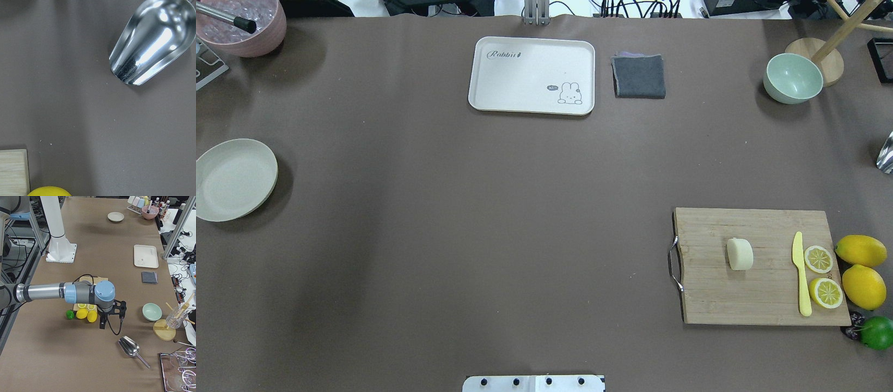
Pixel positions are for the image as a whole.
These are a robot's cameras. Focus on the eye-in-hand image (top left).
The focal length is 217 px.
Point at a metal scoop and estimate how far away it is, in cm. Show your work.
Position in the image: (155, 38)
Edge pixels: (133, 14), (186, 49)
Span in pixels = sqrt((186 - 133)^2 + (49 - 14)^2) = 64 px
True span ≈ 9.6 cm
Distance from the camera = focal length * true span / span in pixels = 217 * 9.6 / 64 = 32.5 cm
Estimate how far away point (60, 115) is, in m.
0.381
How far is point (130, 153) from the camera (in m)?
0.368
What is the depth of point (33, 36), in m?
0.385
